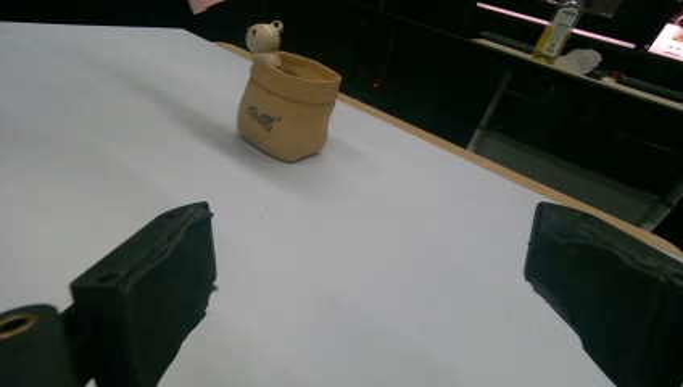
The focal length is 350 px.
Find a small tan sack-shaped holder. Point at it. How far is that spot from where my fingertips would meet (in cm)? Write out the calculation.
Where the fingertips would meet: pixel (368, 213), depth: about 11.2 cm
Small tan sack-shaped holder: pixel (292, 91), depth: about 27.9 cm
Forward = object depth - fingertip depth = 27.9 - 11.2 = 16.7 cm
Right of the fingertips: about -4.7 cm
Down from the fingertips: about -8.8 cm
Straight-line distance = sqrt(forward^2 + right^2 + down^2) = sqrt(16.7^2 + (-4.7)^2 + (-8.8)^2) = 19.5 cm
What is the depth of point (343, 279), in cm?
21.2
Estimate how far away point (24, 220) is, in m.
0.189
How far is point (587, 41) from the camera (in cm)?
131.4
